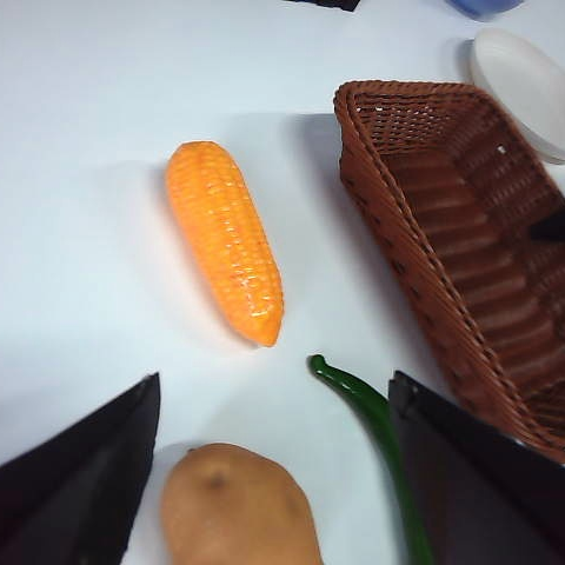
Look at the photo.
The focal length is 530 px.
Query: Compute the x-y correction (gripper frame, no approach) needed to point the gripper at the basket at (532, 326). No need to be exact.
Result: The gripper should go 8 inches right and 4 inches down.
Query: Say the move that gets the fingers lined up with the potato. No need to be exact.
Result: Move 1 inch left and 3 inches down.
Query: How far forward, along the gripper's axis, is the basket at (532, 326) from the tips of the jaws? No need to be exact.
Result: I'd say 10 inches.
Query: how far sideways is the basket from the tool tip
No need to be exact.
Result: Estimate: 8 inches right.
